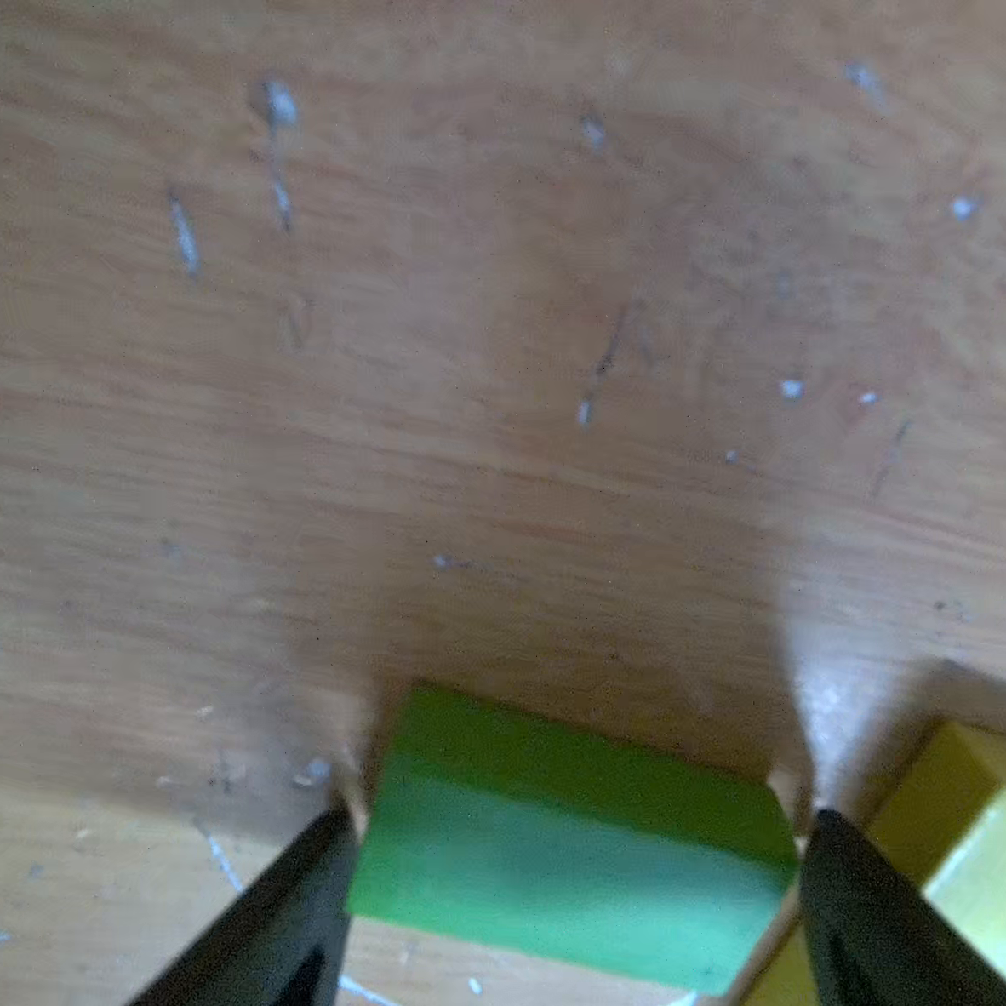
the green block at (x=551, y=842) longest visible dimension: 0.06 m
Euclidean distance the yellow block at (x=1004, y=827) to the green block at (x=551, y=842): 0.06 m
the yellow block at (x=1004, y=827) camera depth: 0.08 m
